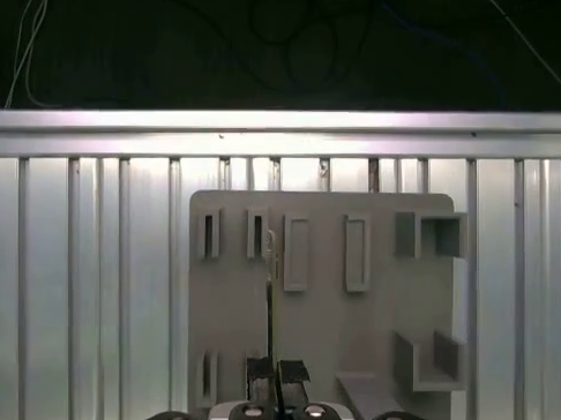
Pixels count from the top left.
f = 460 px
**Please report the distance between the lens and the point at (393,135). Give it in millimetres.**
376 millimetres

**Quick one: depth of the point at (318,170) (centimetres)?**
36.9 centimetres

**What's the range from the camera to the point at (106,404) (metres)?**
0.352 metres

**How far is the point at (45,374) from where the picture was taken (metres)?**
0.347 metres

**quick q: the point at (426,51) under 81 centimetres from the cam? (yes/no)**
no

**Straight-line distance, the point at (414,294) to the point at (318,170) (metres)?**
0.124 metres

